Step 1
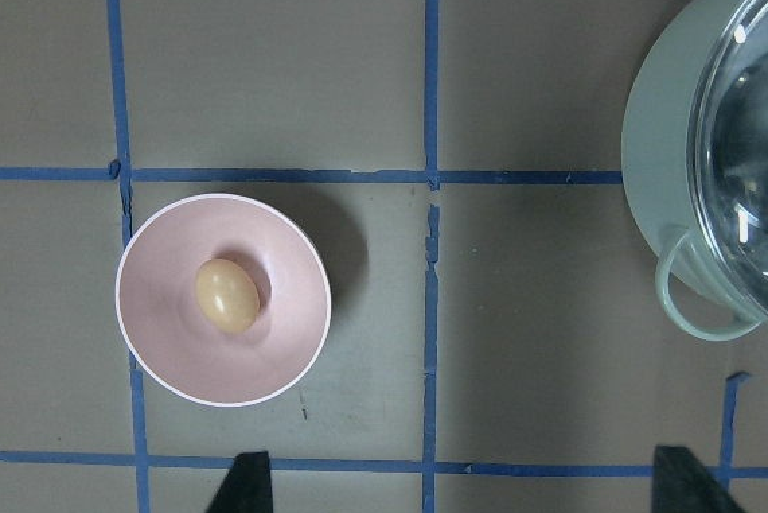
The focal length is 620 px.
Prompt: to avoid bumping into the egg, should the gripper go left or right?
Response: right

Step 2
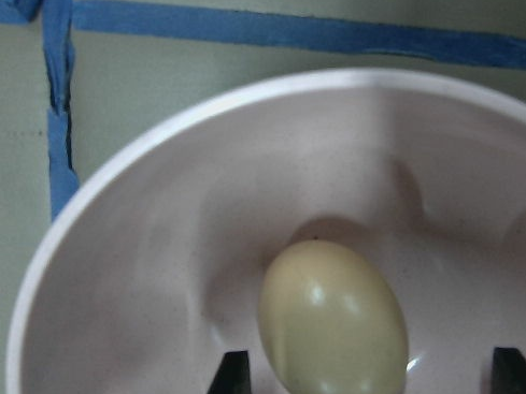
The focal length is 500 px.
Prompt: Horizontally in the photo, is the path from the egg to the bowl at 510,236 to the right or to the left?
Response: right

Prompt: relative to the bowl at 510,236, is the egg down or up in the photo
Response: down

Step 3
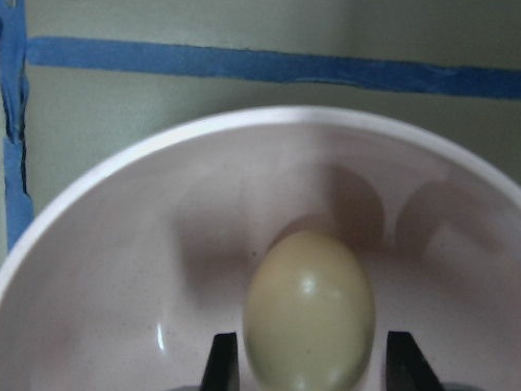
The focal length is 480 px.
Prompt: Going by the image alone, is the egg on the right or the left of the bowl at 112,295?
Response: right

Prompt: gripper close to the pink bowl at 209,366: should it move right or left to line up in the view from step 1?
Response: left

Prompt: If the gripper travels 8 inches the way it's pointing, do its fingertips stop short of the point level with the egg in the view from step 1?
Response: Yes.

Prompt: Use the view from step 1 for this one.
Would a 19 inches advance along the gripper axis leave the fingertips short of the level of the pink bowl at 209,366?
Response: No.

